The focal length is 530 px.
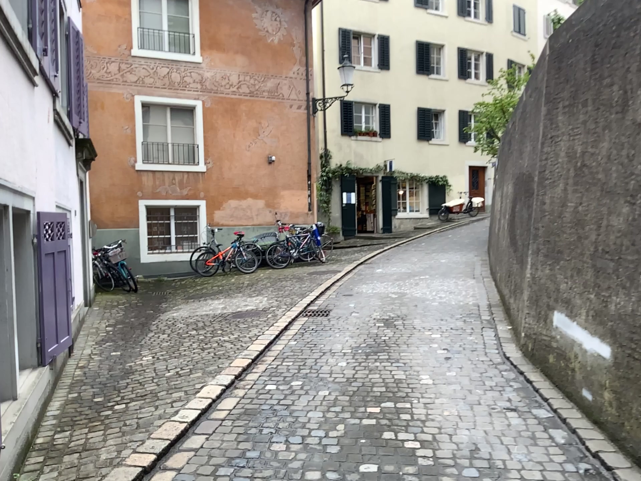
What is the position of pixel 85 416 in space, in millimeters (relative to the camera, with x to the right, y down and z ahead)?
(-1543, 1174, 3566)

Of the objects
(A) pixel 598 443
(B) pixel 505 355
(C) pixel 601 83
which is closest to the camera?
(A) pixel 598 443

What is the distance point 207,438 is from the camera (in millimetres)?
3178

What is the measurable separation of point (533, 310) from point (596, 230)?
4.34 ft

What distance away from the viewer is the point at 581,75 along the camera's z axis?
4070 mm

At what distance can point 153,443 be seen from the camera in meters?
3.09

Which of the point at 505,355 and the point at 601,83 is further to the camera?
the point at 505,355

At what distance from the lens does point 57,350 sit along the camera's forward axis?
13.1 ft

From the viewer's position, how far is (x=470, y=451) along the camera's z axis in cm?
298

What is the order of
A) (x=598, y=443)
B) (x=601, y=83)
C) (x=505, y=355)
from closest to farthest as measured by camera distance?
(x=598, y=443)
(x=601, y=83)
(x=505, y=355)

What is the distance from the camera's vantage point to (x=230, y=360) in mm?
4730

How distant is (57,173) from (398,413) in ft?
11.0

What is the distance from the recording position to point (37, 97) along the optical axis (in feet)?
12.5

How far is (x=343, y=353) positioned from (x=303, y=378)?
760 millimetres

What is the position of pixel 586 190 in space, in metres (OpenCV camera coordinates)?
(1.94, -0.36, 3.80)

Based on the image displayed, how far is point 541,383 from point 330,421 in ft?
5.60

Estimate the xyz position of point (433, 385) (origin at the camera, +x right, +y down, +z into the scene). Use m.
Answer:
(0.89, 1.09, 4.01)

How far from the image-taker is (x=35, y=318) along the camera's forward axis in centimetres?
368

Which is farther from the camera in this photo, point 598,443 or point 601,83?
point 601,83

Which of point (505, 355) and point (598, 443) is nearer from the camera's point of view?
point (598, 443)

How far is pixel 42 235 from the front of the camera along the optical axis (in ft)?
12.3

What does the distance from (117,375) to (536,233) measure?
3.93 m

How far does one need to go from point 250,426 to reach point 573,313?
2.42 metres
